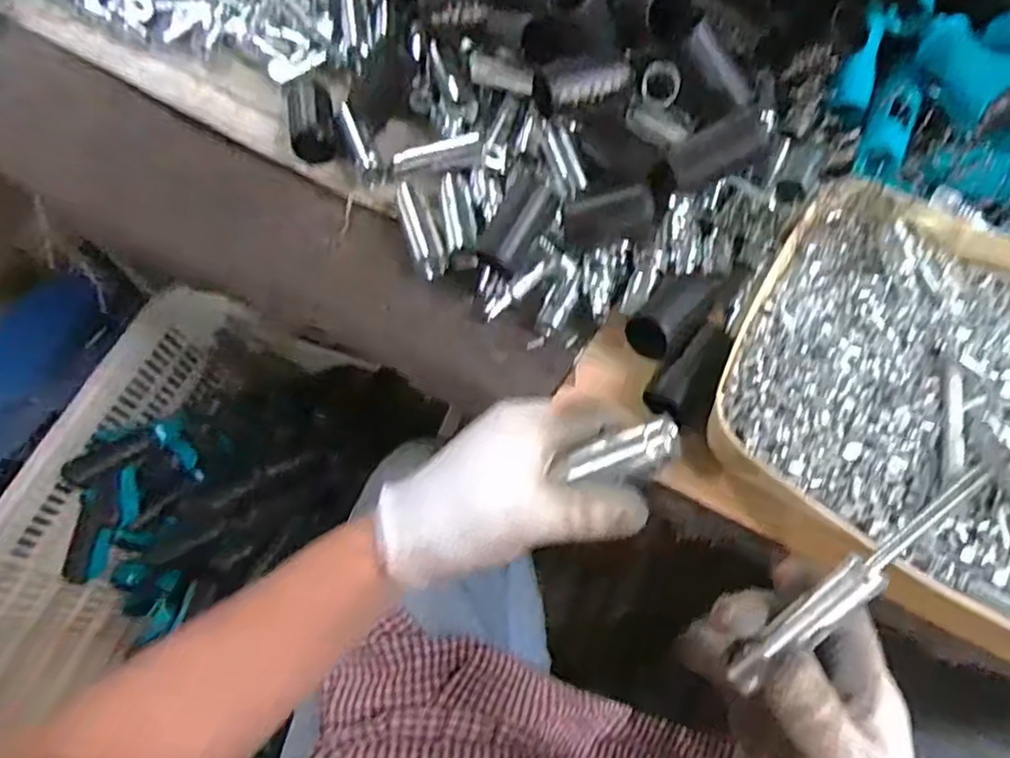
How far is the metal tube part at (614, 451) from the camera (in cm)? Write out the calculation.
Edge pixels: (550, 477), (679, 440)
Physical size parallel to the image plane ≈ 6.2 cm
Size in the image = √((679 − 550)² + (477 − 440)²) = 134 px
Focal length ≈ 640 px
Depth = focal length × physical size / size in the image = 640 × 6.2 / 134 = 29.6 cm
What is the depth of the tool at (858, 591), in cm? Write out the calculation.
Edge pixels: (729, 682), (989, 480)
Physical size parallel to the image plane ≈ 13.4 cm
Size in the image = √((989 − 729)² + (682 − 480)²) = 329 px
Depth = focal length × physical size / size in the image = 640 × 13.4 / 329 = 26.1 cm
